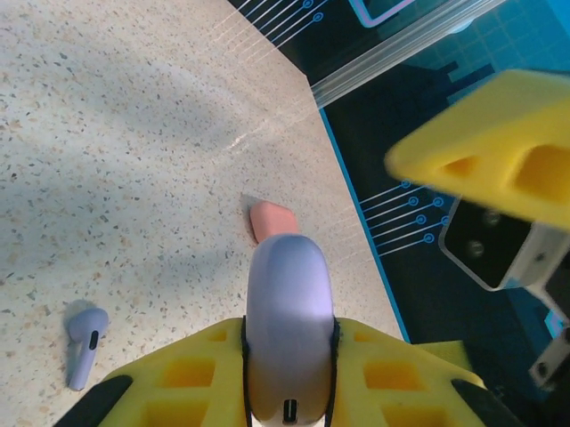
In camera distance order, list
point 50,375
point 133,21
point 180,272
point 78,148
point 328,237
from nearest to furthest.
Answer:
point 50,375, point 78,148, point 180,272, point 133,21, point 328,237

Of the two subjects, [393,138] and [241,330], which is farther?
[393,138]

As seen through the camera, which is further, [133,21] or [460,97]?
[460,97]

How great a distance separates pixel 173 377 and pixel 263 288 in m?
0.025

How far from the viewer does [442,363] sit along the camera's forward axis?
67mm

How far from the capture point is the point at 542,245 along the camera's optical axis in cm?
14.5

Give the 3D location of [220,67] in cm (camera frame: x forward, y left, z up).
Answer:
(38.6, 7.2, 16.3)

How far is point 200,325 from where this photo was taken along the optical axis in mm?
215

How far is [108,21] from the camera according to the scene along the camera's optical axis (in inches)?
10.03

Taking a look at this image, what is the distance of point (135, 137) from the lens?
0.761 ft

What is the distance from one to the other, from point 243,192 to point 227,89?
0.133 m

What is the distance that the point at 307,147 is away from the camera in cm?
53.3

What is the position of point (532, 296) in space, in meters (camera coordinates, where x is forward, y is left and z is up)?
(0.536, -0.386, -0.131)

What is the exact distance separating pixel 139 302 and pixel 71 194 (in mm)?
66

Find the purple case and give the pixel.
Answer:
(287, 285)

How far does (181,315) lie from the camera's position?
0.675ft

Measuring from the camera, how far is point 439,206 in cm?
61.9

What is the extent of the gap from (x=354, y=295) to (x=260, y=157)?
22.1 cm
